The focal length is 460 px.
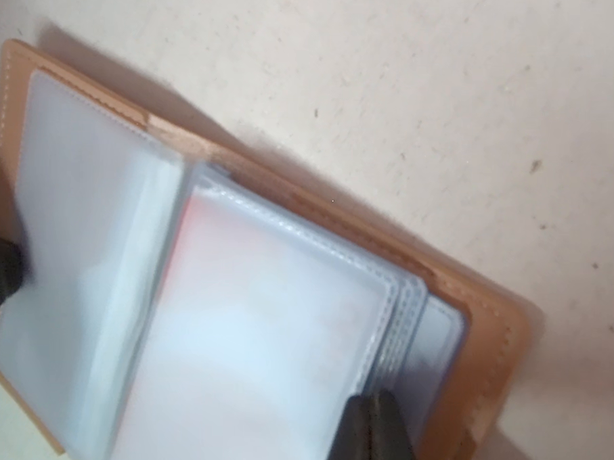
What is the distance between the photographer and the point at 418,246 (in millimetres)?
97

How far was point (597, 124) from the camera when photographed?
0.076 meters

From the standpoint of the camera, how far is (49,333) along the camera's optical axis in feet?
0.514

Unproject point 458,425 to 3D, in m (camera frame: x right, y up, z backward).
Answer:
(0.033, -0.039, -0.100)

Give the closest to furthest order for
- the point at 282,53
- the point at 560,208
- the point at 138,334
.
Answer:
1. the point at 560,208
2. the point at 282,53
3. the point at 138,334

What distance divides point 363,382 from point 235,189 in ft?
0.163

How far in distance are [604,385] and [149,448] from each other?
11.4 centimetres

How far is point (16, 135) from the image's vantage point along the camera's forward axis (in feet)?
0.492

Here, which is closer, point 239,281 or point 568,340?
point 568,340

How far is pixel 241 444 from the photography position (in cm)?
12.3

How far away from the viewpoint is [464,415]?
0.099 m

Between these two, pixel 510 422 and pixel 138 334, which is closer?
pixel 510 422

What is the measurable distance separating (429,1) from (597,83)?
0.117 feet

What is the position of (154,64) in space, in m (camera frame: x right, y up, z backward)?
(-0.040, 0.041, -0.122)

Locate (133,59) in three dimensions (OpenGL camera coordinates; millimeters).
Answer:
(-46, 43, -125)

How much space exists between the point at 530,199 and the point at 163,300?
0.092m

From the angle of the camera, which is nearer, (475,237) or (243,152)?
(475,237)

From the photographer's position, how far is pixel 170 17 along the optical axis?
0.117 meters

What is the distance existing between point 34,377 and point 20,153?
0.066 m

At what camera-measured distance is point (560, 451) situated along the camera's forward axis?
0.301 feet

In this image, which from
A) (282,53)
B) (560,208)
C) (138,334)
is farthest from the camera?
(138,334)

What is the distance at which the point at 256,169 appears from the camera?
0.111m

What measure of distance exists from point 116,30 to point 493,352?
4.79 inches
